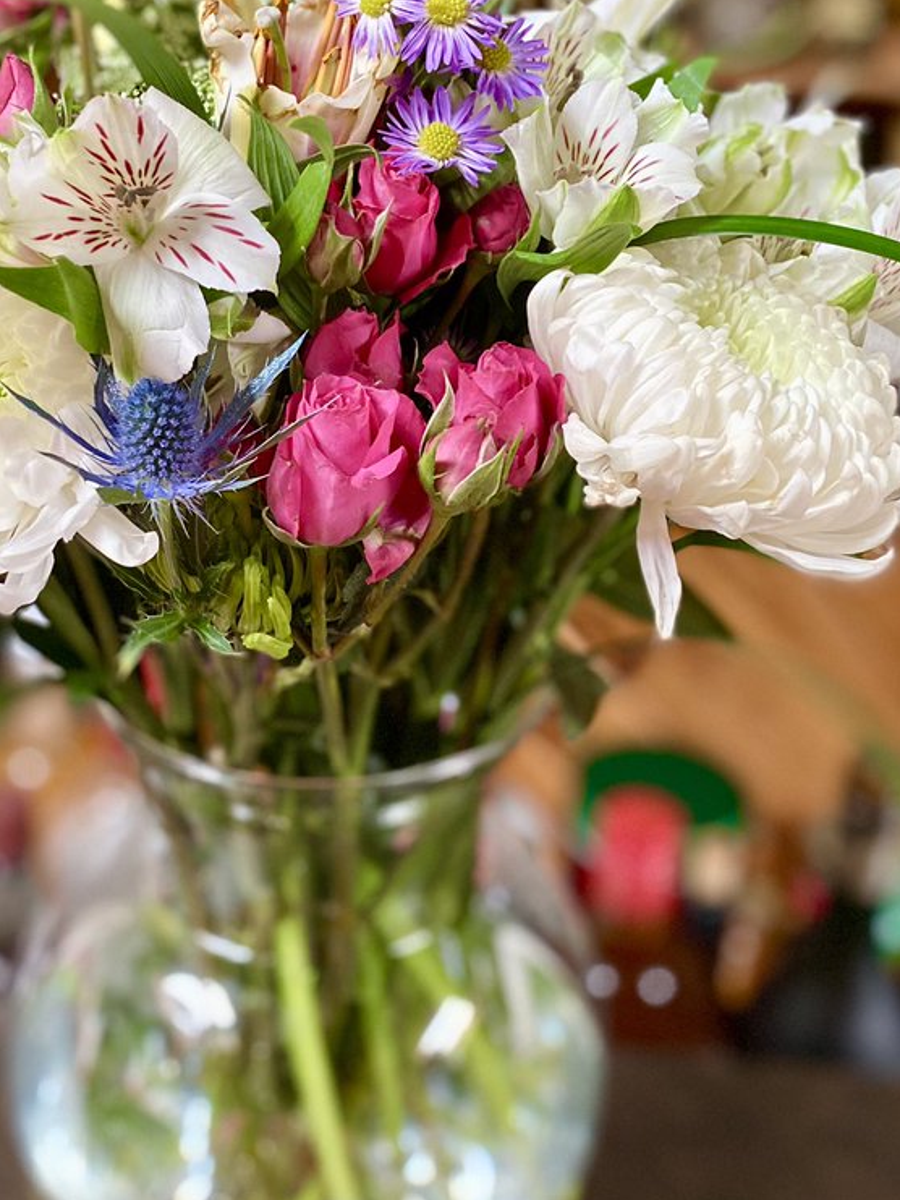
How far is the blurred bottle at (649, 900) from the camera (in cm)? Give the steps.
Opposite edges: (621, 786), (664, 1049)
True span ≈ 15.9 cm
Apparent span = √((664 - 621)² + (1049 - 786)²) = 266 px
Focal length ≈ 1680 px
Distance = focal length × true span / apparent span = 1680 × 15.9 / 266 = 100.4 cm
